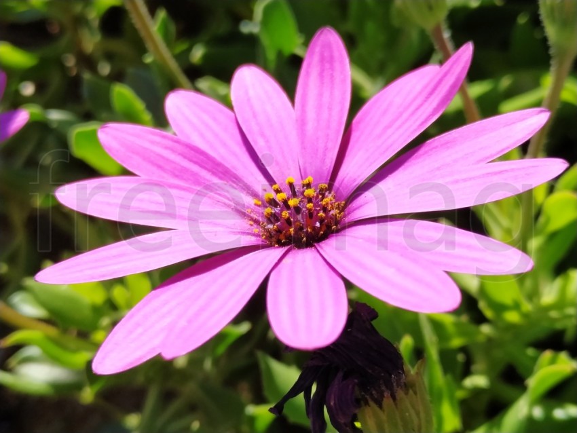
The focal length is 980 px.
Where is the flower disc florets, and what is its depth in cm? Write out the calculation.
Location: (297, 214)
Opposite edges: (249, 222), (343, 207)
Size in pixels = sqrt((343 - 249)**2 + (222 - 207)**2) = 95 px
Real size ~ 1.3 cm
Depth = focal length * real size / size in pixels = 980 * 1.3 / 95 = 13.4 cm
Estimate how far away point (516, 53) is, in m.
0.18
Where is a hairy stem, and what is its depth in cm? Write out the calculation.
Location: (542, 135)
Opposite edges: (521, 248), (562, 56)
Size in pixels = sqrt((562 - 521)**2 + (248 - 56)**2) = 196 px
Real size ~ 2.7 cm
Depth = focal length * real size / size in pixels = 980 * 2.7 / 196 = 13.5 cm
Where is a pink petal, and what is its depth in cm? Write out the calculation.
Location: (143, 254)
Opposite edges: (35, 276), (259, 237)
Size in pixels = sqrt((259 - 35)**2 + (276 - 237)**2) = 227 px
Real size ~ 2.6 cm
Depth = focal length * real size / size in pixels = 980 * 2.6 / 227 = 11.2 cm
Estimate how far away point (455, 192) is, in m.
0.11
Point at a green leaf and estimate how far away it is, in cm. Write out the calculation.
Location: (64, 305)
Opposite edges: (24, 280), (97, 325)
Size in pixels = sqrt((97 - 24)**2 + (325 - 280)**2) = 86 px
Real size ~ 1.4 cm
Depth = focal length * real size / size in pixels = 980 * 1.4 / 86 = 16.0 cm
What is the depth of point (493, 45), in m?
0.20
